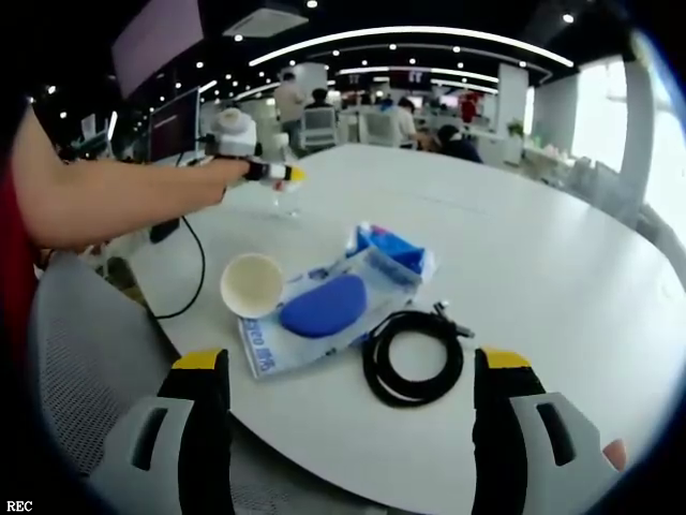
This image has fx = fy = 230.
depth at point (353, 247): 0.348 metres
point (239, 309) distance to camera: 0.229 metres
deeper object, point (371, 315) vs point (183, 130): Point (183, 130)
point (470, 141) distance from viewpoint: 2.236 metres
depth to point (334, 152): 1.008 metres
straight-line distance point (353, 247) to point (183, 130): 0.700 metres
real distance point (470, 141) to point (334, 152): 2.169 metres
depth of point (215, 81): 3.603 metres
